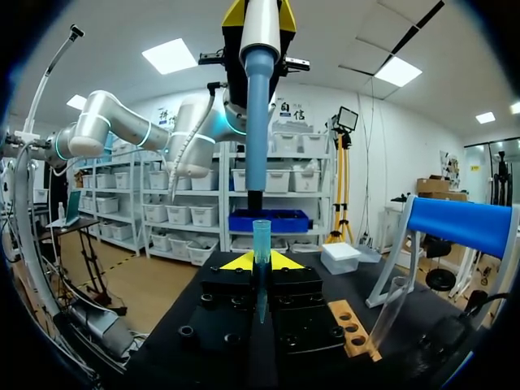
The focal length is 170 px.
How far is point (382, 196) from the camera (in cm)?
230.0
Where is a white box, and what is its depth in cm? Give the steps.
Pixel: (205, 215)
Opposite edges: (203, 205), (205, 226)
Size in pixels = √((205 - 203)² + (226 - 205)²) = 21 px
Real size ≈ 24.2 cm
Distance from the camera = focal length × real size / size in pixels = 170 × 24.2 / 21 = 195.9 cm
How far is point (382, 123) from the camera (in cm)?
228.3
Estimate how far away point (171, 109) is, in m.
2.355
